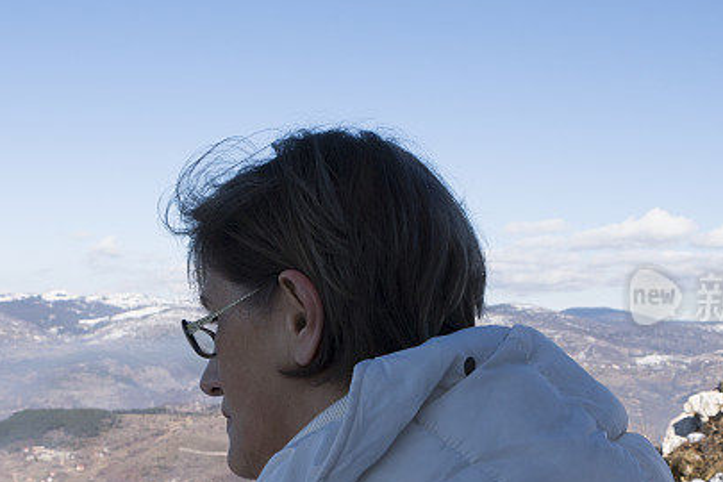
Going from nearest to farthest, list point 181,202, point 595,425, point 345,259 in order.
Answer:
point 595,425 < point 345,259 < point 181,202

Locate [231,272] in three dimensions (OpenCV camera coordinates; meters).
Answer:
(-0.21, 0.05, 1.26)

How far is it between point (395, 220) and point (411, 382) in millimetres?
382

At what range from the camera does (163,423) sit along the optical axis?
22.8 metres

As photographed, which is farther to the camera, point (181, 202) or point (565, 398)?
point (181, 202)

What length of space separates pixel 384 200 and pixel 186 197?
1.27 feet

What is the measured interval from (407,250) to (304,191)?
0.18 metres

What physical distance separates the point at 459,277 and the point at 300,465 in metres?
0.52

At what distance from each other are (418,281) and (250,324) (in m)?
0.27

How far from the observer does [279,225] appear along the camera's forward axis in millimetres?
1199

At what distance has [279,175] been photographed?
1230mm

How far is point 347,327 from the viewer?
3.76ft

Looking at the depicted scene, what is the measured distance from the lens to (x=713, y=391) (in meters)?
14.3

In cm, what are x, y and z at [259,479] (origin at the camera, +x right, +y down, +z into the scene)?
(-12, 28, 91)

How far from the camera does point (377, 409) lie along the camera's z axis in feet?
2.83

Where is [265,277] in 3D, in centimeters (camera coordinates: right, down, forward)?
(-15, 6, 122)

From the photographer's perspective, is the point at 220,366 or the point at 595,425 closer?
the point at 595,425

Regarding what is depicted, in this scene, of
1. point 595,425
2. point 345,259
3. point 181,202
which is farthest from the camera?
point 181,202

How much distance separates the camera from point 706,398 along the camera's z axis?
14126 millimetres

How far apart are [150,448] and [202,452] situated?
1599 centimetres

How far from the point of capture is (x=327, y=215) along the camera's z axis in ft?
3.84

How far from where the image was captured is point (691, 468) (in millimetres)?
12278
